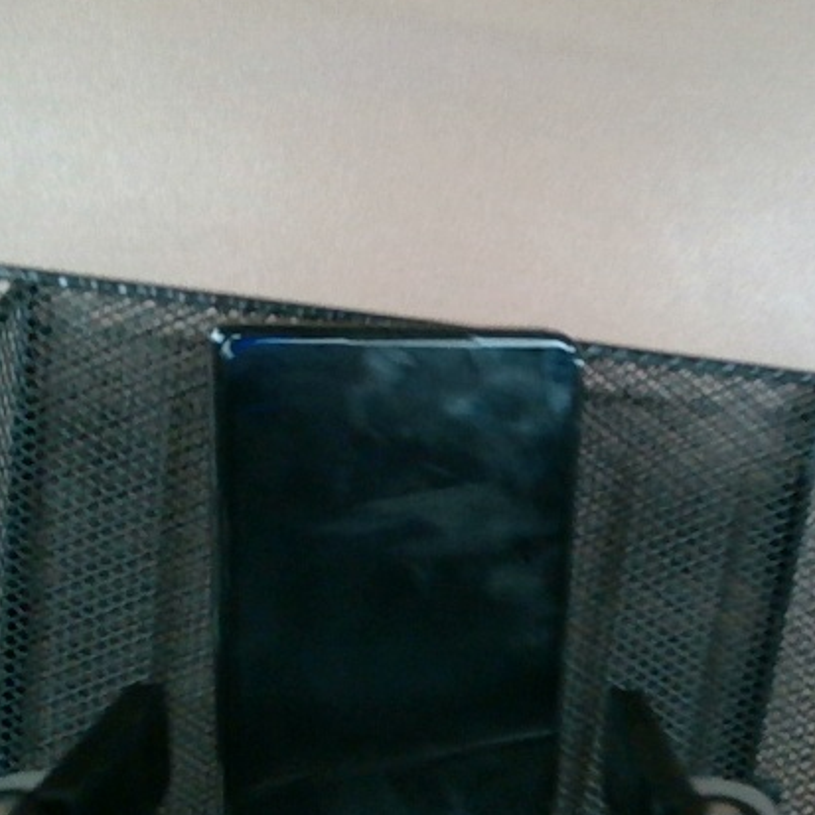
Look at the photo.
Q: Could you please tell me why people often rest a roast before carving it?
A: Resting helps the meat hold on to its juices when it is cut.
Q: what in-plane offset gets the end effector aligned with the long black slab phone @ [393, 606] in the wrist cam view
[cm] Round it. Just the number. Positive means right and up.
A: 0, 3
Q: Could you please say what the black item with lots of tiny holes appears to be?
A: It appears to be a mesh basket or tray.
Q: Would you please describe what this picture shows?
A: A glossy black rectangular object that looks like a phone sits at a black mesh container beside a plain, light tan surface, with dark gripper fingers at the bottom corners.
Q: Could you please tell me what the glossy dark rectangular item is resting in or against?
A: It is resting in or against a black mesh container.
